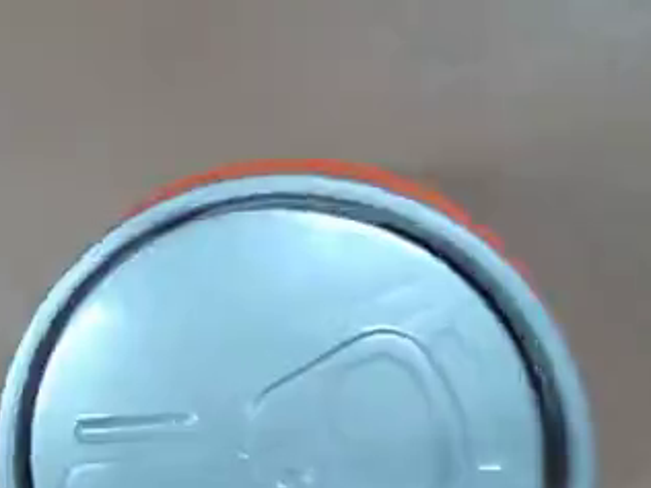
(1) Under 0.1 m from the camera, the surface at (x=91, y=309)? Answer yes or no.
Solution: No
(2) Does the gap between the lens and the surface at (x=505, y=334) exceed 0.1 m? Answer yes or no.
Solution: Yes
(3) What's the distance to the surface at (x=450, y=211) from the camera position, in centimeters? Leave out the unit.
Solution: 21.0
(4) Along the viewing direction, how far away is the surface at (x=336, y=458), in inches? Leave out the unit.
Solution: 7.9
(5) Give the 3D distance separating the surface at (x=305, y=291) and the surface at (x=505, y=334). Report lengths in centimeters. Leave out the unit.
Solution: 5.1
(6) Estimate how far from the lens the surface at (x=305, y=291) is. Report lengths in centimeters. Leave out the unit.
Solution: 20.1
